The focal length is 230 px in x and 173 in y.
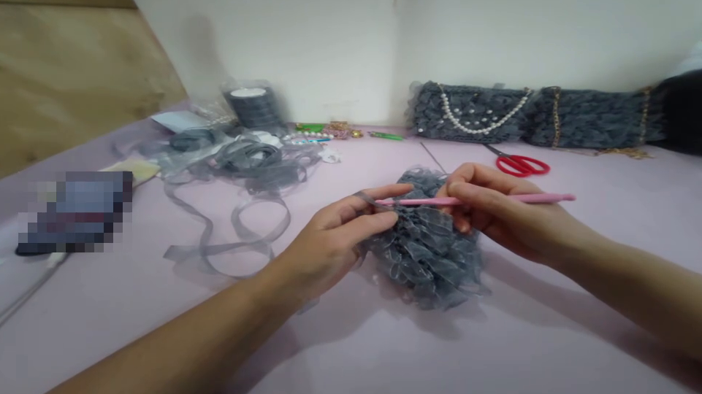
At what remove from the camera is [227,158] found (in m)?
0.390

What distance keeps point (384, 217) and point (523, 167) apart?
359 mm

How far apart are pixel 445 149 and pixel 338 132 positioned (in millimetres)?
238

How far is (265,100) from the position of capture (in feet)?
1.453

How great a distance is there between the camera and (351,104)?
481 millimetres

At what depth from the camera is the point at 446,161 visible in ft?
1.404

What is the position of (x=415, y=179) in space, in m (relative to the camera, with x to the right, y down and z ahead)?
(0.085, -0.032, 0.297)

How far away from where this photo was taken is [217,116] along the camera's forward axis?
522 mm

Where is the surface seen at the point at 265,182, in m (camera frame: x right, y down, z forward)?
(-0.141, -0.034, 0.377)

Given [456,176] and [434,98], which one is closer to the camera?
[456,176]

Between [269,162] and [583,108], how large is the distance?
60.4 cm

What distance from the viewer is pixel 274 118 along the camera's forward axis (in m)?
0.487

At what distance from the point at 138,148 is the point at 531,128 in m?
0.803

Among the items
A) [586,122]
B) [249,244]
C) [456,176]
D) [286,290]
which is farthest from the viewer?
[586,122]

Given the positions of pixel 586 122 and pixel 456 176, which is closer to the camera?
pixel 456 176

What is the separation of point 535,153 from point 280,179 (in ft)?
1.631

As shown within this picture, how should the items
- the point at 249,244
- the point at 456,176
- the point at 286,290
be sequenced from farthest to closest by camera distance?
the point at 249,244, the point at 456,176, the point at 286,290

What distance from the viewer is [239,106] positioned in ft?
1.434

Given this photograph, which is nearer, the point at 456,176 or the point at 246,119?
the point at 456,176

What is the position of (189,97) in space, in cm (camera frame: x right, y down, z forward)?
(-38.4, -31.4, 51.5)

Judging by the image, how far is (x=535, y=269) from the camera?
10.07 inches

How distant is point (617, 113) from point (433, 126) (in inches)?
13.20

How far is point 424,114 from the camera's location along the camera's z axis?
44.4cm
